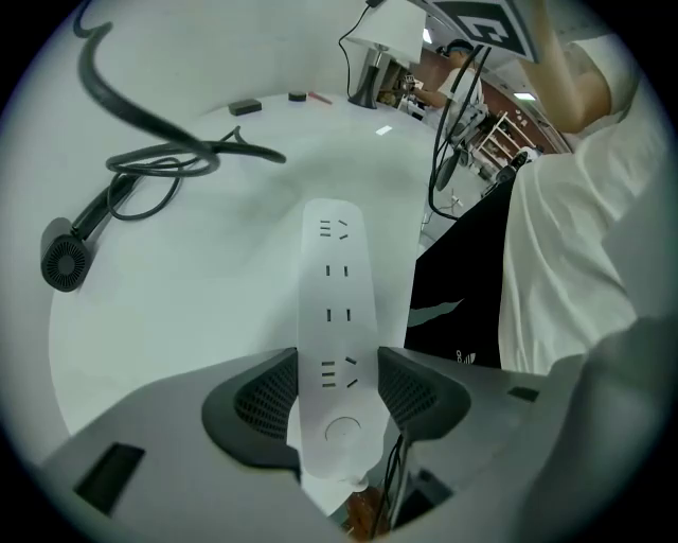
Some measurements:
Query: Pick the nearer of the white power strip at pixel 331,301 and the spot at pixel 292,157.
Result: the white power strip at pixel 331,301
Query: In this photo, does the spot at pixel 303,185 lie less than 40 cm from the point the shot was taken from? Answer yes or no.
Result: yes
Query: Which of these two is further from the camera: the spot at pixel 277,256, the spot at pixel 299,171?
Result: the spot at pixel 299,171
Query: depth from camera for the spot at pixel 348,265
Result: 13 cm
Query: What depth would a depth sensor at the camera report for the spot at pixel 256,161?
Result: 17 cm
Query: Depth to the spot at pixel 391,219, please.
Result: 18 cm
